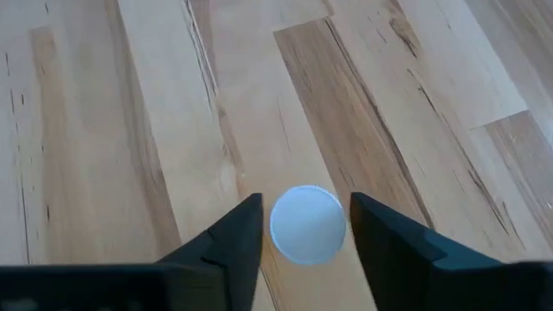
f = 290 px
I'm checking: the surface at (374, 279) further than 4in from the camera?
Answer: No
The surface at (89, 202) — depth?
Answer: ~0.158m
